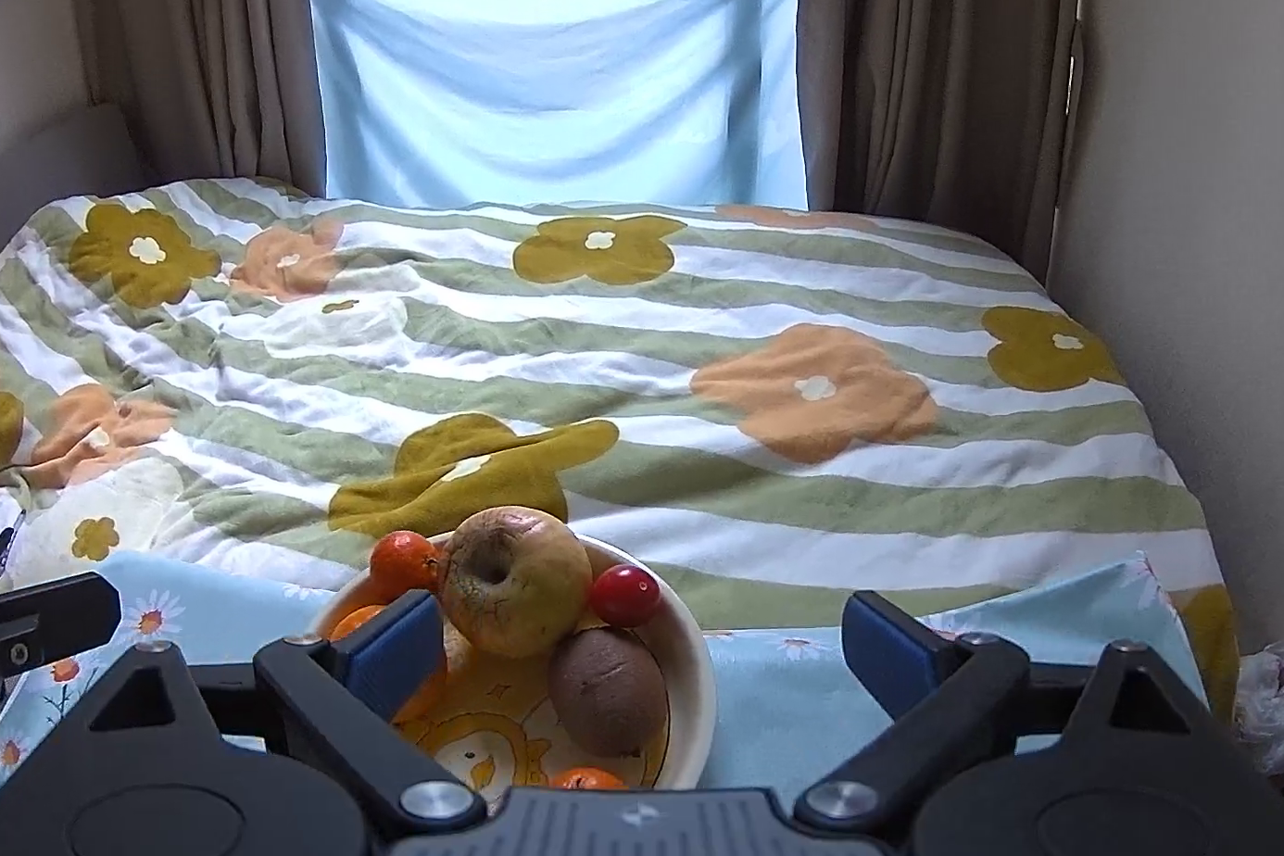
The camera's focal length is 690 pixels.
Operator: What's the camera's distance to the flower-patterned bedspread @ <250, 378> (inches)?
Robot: 34.0
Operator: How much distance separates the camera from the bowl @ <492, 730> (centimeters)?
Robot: 29.3
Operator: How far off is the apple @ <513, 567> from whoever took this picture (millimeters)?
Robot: 295
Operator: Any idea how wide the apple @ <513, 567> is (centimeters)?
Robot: 6.9
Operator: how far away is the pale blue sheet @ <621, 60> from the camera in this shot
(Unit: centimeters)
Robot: 131.5
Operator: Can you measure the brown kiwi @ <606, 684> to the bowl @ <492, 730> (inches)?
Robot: 2.6
